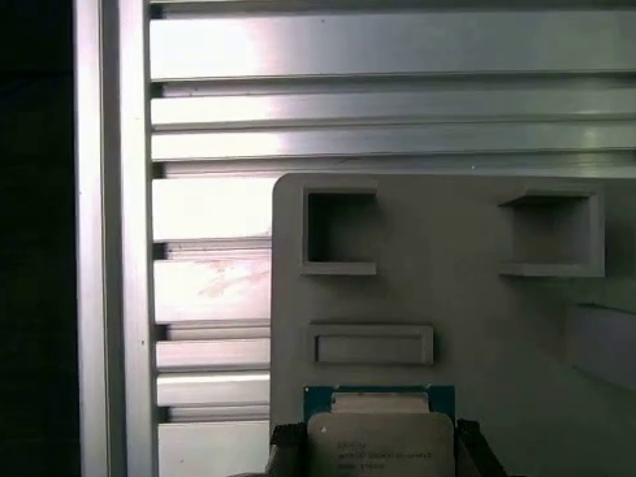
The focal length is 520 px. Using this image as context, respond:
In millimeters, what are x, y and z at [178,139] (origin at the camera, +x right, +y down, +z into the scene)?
(-69, -49, 260)

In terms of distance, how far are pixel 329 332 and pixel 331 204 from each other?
0.059 metres

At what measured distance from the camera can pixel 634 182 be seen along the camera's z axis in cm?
24.3

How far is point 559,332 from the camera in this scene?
0.792 feet

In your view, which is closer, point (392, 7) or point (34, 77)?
point (392, 7)

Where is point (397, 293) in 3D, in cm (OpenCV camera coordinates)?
(3.8, 2.6, 24.5)

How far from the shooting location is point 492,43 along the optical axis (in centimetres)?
25.4

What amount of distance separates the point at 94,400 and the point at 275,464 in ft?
0.521

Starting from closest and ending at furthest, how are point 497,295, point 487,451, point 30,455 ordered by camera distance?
1. point 487,451
2. point 497,295
3. point 30,455

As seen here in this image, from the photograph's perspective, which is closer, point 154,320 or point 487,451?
point 487,451

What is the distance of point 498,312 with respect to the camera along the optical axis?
243mm

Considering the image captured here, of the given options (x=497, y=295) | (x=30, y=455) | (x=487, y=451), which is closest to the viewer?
(x=487, y=451)

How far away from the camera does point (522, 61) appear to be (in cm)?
25.3

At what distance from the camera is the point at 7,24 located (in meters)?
1.123

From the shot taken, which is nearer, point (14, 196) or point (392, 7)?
point (392, 7)

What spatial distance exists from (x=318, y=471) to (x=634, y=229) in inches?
7.66

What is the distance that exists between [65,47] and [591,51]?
114.3 cm

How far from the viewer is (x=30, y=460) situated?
3.619 ft

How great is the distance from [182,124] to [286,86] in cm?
5.5

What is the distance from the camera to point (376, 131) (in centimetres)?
25.6

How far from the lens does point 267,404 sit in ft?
0.828

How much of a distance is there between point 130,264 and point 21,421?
3.501ft

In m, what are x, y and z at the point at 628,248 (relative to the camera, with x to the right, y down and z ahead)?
(0.151, 0.005, 0.242)
